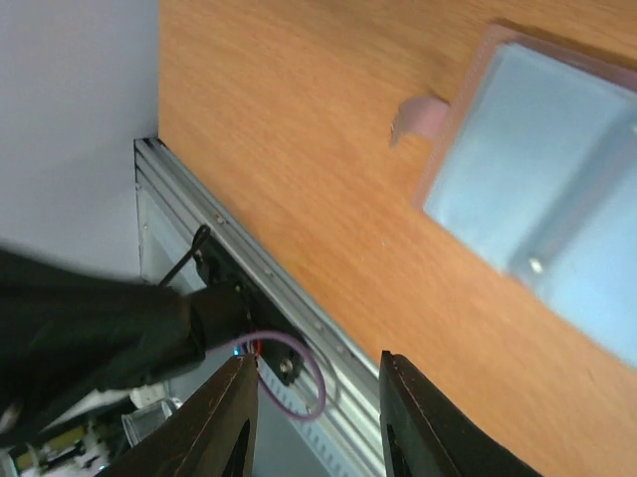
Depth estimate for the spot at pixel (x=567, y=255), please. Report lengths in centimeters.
17.7 centimeters
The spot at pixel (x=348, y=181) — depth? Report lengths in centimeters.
27.9 centimeters
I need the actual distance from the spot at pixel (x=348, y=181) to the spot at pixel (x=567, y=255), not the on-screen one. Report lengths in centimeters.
14.5 centimeters
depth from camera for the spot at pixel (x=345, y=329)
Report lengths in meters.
0.325 meters
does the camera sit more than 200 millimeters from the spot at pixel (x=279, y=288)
yes
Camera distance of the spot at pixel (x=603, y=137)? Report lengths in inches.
6.1 inches
